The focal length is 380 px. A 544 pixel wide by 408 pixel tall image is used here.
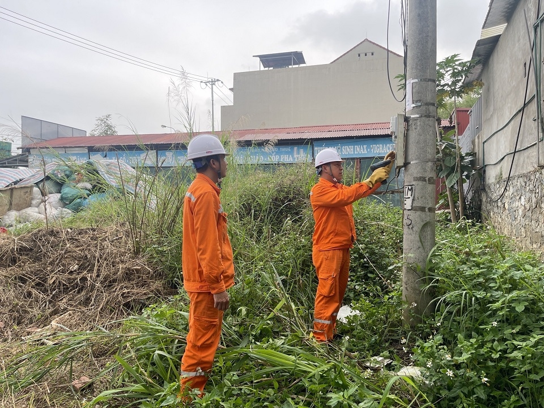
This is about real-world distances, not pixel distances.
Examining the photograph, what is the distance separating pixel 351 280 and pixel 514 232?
2.14 meters

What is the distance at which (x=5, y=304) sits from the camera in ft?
13.7

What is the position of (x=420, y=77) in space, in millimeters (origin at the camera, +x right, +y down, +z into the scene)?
(1205, -1022, 3062)

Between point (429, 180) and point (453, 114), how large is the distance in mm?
10608

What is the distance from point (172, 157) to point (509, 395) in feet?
16.1

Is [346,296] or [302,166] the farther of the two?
[302,166]

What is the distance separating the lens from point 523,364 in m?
2.05

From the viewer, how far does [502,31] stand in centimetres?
539

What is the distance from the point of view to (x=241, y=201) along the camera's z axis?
17.7ft

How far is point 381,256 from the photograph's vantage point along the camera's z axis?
4633 mm

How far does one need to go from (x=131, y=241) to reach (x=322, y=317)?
2.59 metres

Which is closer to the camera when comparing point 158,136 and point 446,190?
point 446,190

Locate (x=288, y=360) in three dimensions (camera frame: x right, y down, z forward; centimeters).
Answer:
(11, 105, 252)

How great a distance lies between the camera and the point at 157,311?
3.35 meters

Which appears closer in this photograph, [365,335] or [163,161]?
[365,335]

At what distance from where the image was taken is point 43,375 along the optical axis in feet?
9.34

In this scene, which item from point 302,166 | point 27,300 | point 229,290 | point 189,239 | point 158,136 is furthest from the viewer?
point 158,136

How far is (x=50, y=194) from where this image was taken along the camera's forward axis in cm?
891

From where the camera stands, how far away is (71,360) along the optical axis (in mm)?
2863

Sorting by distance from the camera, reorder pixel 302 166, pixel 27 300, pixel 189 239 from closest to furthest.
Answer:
pixel 189 239, pixel 27 300, pixel 302 166

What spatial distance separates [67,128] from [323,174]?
2416cm

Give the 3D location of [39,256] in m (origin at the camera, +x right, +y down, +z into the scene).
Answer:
(-2.95, 0.67, 4.81)

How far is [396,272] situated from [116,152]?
3.81 meters
